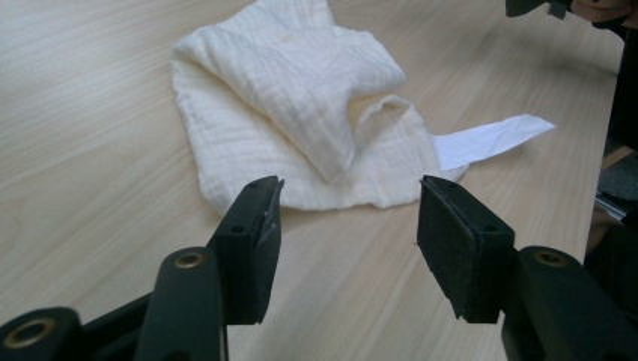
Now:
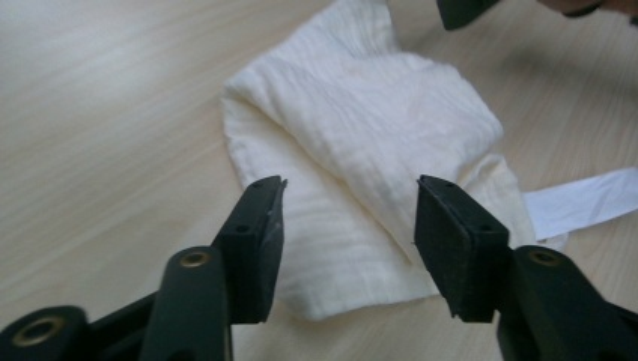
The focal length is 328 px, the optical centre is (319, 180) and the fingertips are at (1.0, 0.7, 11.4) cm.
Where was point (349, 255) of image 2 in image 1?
[268, 169]
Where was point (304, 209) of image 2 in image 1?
[233, 137]
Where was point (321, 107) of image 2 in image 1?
[247, 57]
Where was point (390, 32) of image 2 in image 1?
[326, 13]
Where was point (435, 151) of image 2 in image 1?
[334, 80]
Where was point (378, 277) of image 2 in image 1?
[295, 188]
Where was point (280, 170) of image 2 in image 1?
[217, 112]
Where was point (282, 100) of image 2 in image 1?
[215, 52]
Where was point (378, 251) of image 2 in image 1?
[296, 170]
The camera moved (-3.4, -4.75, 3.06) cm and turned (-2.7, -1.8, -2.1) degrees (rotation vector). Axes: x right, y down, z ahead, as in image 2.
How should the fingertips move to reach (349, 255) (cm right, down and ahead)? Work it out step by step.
In image 1: (268, 169)
Lens distortion: small
Corrected for the turn = (268, 169) rotated by (2.7, 1.8, 2.1) degrees = (279, 152)
Parallax in y = 152 − 255 = -103 px
Pixels from centre = 152 − 180 = -28 px
Depth = (focal length × move down − pixels from centre × move ahead) ÷ parallax = (328 × (-4.75) − (-28) × 3.06) ÷ (-103) = (-1558 − (-85.68)) ÷ (-103) = -1472.32 ÷ (-103) = 14.3 cm
Right of the camera = (x − centre x) × depth ÷ focal length = (349 − 319) × 14.3 ÷ 328 = 1.3 cm
Down from the camera = (y − centre y) × depth ÷ focal length = (255 − 180) × 14.3 ÷ 328 = 3.3 cm
From the fingertips = (right, down, depth) − fingertips = (1.3, 3.3, 14.3) − (1.0, 0.7, 11.4) = (0.3, 2.6, 2.9) cm
Between the fingers? no
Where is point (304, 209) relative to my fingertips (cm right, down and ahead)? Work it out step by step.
In image 1: (233, 137)
Lens distortion: small
Corrected for the turn = (233, 137) rotated by (2.7, 1.8, 2.1) degrees = (245, 119)
Parallax in y = 119 − 209 = -90 px
Pixels from centre = 119 − 180 = -61 px
Depth = (focal length × move down − pixels from centre × move ahead) ÷ parallax = (328 × (-4.75) − (-61) × 3.06) ÷ (-90) = (-1558 − (-186.66)) ÷ (-90) = -1371.34 ÷ (-90) = 15.2 cm
Right of the camera = (x − centre x) × depth ÷ focal length = (304 − 319) × 15.2 ÷ 328 = -0.7 cm
Down from the camera = (y − centre y) × depth ÷ focal length = (209 − 180) × 15.2 ÷ 328 = 1.3 cm
From the fingertips = (right, down, depth) − fingertips = (-0.7, 1.3, 15.2) − (1.0, 0.7, 11.4) = (-1.7, 0.6, 3.8) cm
Between the fingers? no
